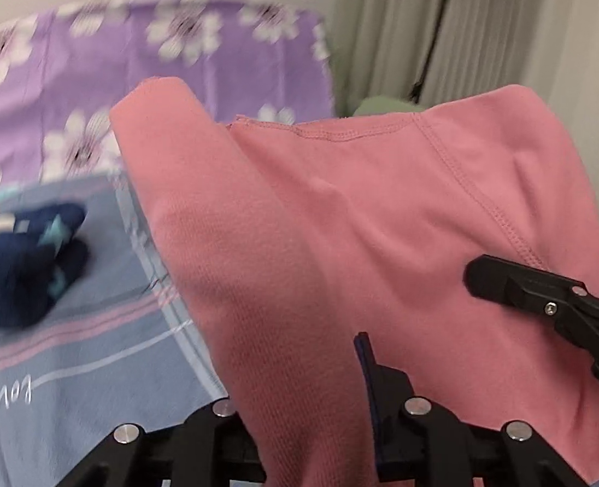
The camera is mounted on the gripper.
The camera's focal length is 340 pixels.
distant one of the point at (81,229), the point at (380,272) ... point at (81,229)
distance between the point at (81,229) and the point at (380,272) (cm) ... 46
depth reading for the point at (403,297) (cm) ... 14
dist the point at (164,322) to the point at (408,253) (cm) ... 24
